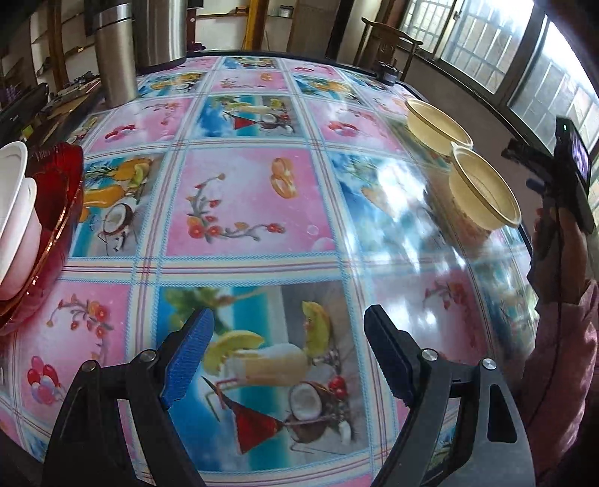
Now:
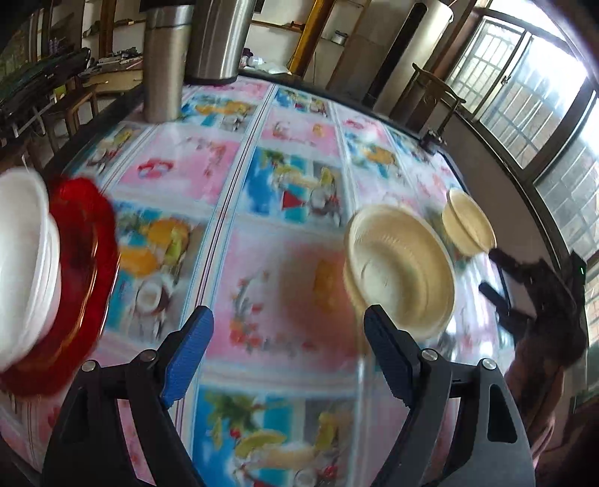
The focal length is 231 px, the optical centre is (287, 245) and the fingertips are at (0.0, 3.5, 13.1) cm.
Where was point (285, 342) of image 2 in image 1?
[247, 228]
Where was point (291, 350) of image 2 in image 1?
[255, 235]
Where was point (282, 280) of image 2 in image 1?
[238, 177]
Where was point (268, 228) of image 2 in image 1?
[221, 145]
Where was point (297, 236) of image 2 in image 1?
[250, 145]
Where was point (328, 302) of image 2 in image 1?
[288, 188]
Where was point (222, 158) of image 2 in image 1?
[177, 110]
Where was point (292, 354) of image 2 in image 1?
[256, 239]
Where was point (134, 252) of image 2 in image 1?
[103, 191]
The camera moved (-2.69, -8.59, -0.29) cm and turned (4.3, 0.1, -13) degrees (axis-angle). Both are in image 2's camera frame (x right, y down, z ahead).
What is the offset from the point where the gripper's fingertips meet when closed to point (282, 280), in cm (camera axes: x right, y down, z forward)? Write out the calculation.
Match in image 1: (238, 177)
Lens distortion: small
With the camera's turn undone = (238, 177) rotated by (-4.3, -0.1, 13) degrees = (253, 186)
Parallax in y = 186 - 280 = -94 px
Pixels from centre = 186 - 245 = -59 px
Depth = (focal length · move down - pixels from centre · move ahead) / parallax = (231 · (-8.59) - (-59) · (-0.29)) / (-94) = (-1984.29 - 17.11) / (-94) = -2001.4 / (-94) = 21.3 cm
Right of the camera = (x - centre x) · depth / focal length = (282 - 287) · 21.3 / 231 = -0.5 cm
Down from the camera = (y - centre y) · depth / focal length = (280 - 245) · 21.3 / 231 = 3.2 cm
From the fingertips = (right, down, depth) - fingertips = (-0.5, 3.2, 21.3) - (0.0, 3.5, 13.1) = (-0.5, -0.3, 8.2) cm
Between the fingers? no
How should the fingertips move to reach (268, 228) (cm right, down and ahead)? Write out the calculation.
Match in image 1: (221, 145)
Lens distortion: too large to triangulate
Depth by eye ≈ 23.1 cm
Right of the camera = (x - centre x) · depth / focal length = (268 - 287) · 23.1 / 231 = -1.9 cm
Down from the camera = (y - centre y) · depth / focal length = (228 - 245) · 23.1 / 231 = -1.7 cm
From the fingertips = (right, down, depth) - fingertips = (-1.9, -1.7, 23.1) - (0.0, 3.5, 13.1) = (-1.9, -5.2, 10.0) cm
Between the fingers? no
